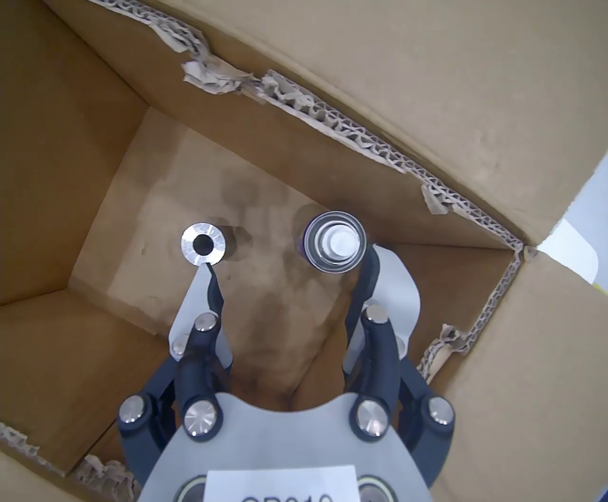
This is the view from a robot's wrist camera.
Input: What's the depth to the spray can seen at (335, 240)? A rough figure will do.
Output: I'd say 14 centimetres.
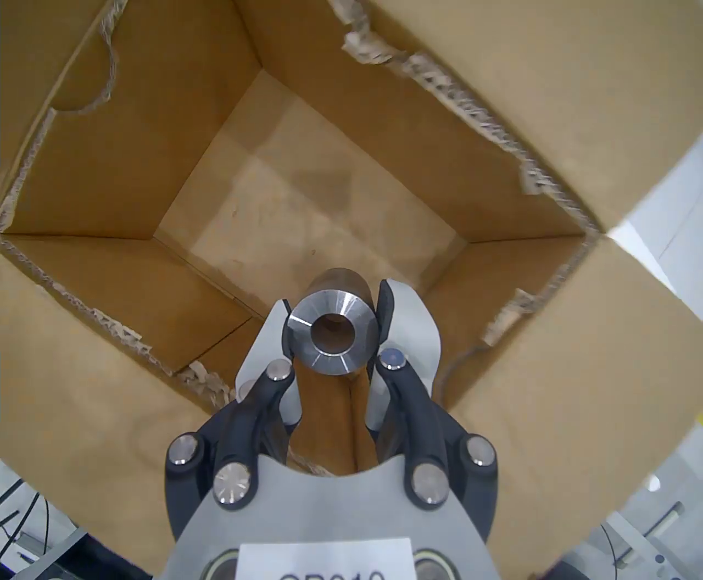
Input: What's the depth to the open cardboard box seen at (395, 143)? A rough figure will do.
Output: I'd say 22 centimetres.
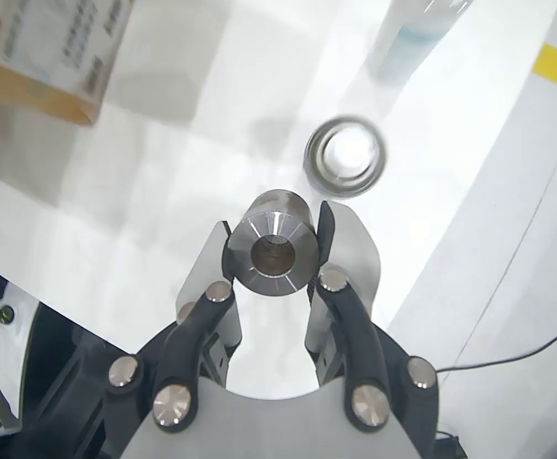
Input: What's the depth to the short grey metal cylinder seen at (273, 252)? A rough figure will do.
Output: I'd say 11 centimetres.
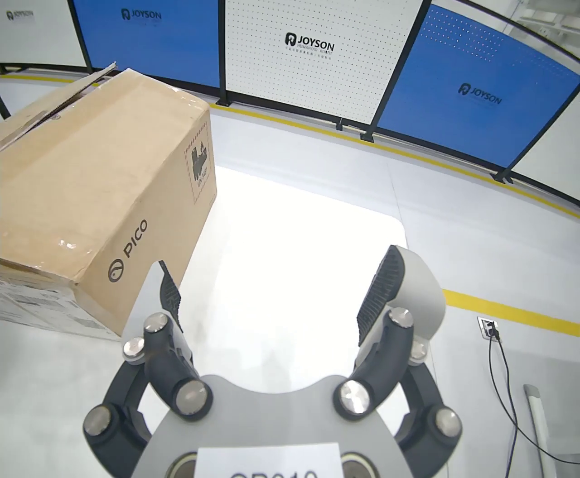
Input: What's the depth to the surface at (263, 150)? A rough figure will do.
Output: I'd say 177 centimetres.
